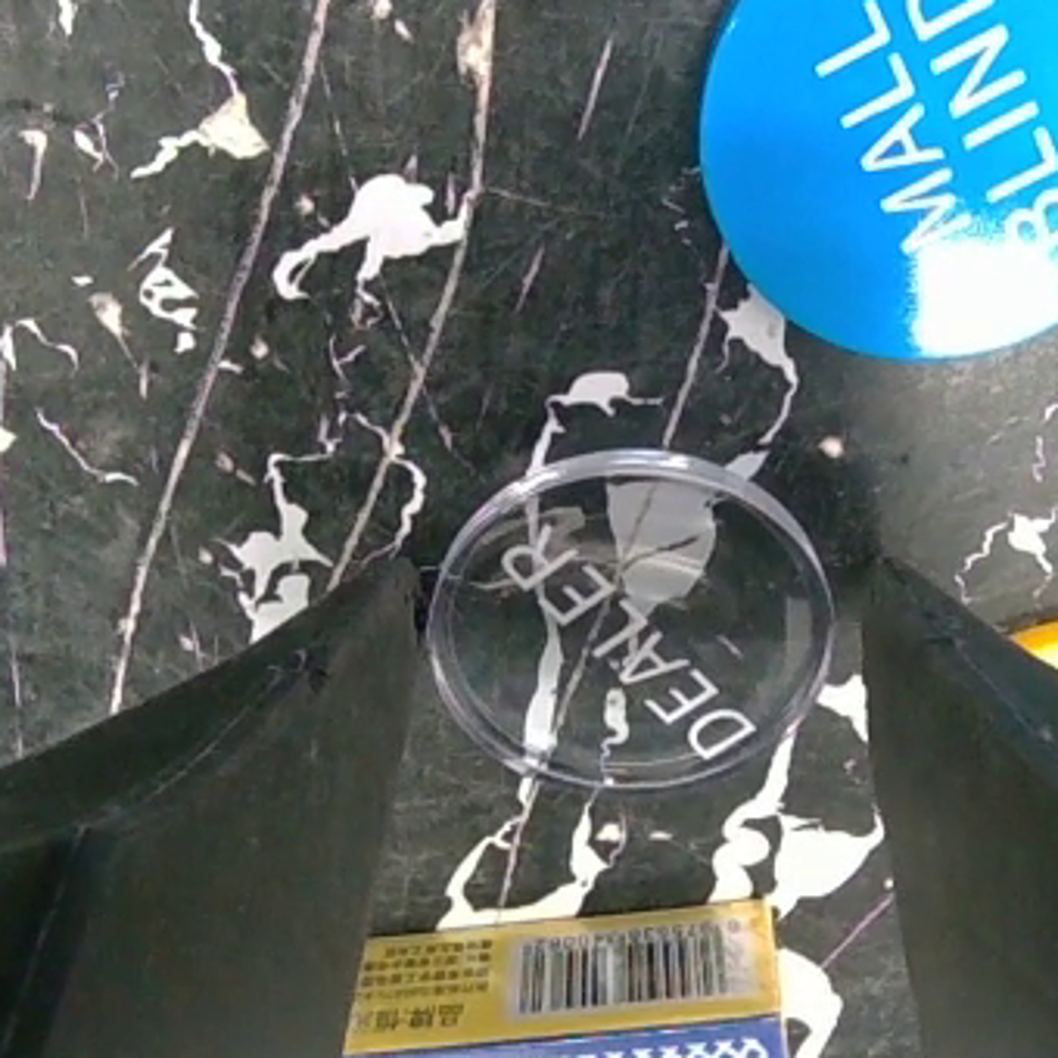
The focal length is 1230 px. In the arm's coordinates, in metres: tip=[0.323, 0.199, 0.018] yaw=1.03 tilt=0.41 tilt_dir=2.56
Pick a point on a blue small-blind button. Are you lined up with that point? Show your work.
Blue small-blind button: pixel (944, 107)
Going straight down, the gripper lands at: (633, 579)
Gap right in the image ≈ 0.031 m
Gap up in the image ≈ 0.059 m
Image right, in the arm's axes = (cos(yaw), sin(yaw)) = (cos(1.03), sin(1.03)) = (0.515, 0.857)
Image up, in the arm's axes = (-sin(yaw), cos(yaw)) = (-0.857, 0.515)
Move = gap right × image right + gap up × image up = 0.031 × (0.515, 0.857) + 0.059 × (-0.857, 0.515) = (-0.035, 0.057) m
Goal = tip + move = (0.323, 0.199) + (-0.035, 0.057) = (0.288, 0.256) m
Distance to move = √((-0.035)² + 0.057²) = 0.067 m
Lined up (within 0.02 m)? 0.067 ≥ 0.02, so no
